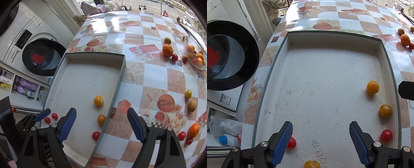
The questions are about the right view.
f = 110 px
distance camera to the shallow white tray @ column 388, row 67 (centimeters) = 15.6
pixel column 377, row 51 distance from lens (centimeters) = 20.1
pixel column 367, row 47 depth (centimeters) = 20.7
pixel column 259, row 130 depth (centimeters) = 13.8
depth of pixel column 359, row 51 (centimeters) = 21.0
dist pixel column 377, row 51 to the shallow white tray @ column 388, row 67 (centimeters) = 6.2
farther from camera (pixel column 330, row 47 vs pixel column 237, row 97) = pixel column 237, row 97
